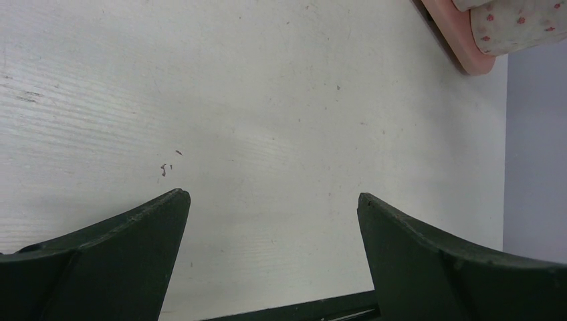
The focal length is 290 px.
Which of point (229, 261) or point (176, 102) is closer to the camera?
point (176, 102)

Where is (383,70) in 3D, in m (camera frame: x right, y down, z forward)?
(0.129, -0.119, 0.366)

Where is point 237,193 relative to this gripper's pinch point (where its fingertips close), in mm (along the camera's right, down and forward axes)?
(-31, 7, 86)

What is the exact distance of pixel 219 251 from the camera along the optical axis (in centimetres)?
22.6

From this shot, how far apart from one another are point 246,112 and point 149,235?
6.04 inches

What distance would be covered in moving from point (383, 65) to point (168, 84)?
0.273m

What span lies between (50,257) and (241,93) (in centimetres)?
19.6

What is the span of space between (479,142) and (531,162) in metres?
0.198

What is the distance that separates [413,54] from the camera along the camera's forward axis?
16.18 inches

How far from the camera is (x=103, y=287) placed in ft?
0.264

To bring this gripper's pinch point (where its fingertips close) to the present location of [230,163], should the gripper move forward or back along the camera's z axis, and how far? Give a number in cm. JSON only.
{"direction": "forward", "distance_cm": 8.4}

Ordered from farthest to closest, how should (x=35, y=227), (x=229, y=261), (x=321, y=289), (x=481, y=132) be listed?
(x=481, y=132)
(x=321, y=289)
(x=229, y=261)
(x=35, y=227)

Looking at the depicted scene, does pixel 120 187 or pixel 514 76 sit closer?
pixel 120 187

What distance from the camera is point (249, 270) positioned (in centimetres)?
24.2

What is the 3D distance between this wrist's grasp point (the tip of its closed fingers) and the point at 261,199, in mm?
103

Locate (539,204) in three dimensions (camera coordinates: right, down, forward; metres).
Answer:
(0.557, 0.087, 0.618)

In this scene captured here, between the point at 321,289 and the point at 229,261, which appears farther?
the point at 321,289

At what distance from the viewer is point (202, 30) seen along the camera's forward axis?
0.722 ft

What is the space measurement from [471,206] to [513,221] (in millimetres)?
210

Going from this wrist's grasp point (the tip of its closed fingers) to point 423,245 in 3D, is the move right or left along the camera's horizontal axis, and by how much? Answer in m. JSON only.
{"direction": "right", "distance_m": 0.045}

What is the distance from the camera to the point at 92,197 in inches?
6.90

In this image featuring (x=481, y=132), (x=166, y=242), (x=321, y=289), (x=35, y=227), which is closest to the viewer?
(x=166, y=242)

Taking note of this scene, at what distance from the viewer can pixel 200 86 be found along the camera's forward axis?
0.218 m

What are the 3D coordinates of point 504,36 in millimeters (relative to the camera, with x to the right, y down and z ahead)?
(350, -201, 449)

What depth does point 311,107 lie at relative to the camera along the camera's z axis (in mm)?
289

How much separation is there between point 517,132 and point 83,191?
0.842 m

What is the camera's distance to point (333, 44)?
310mm
